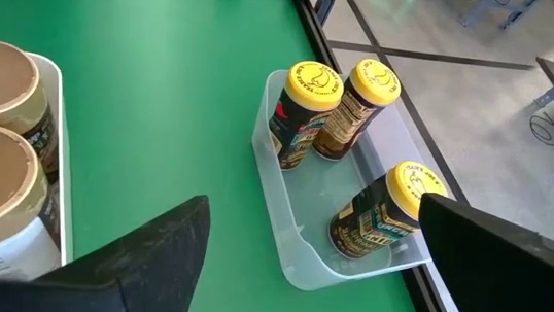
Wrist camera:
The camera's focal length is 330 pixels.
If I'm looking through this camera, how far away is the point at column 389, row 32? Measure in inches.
92.5 in.

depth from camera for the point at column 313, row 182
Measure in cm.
36.4 cm.

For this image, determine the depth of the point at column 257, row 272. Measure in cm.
29.4 cm.

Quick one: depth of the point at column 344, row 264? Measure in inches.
12.6 in.

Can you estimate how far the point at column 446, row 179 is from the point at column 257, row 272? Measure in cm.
165.7 cm.

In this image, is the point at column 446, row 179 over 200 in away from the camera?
Nope.

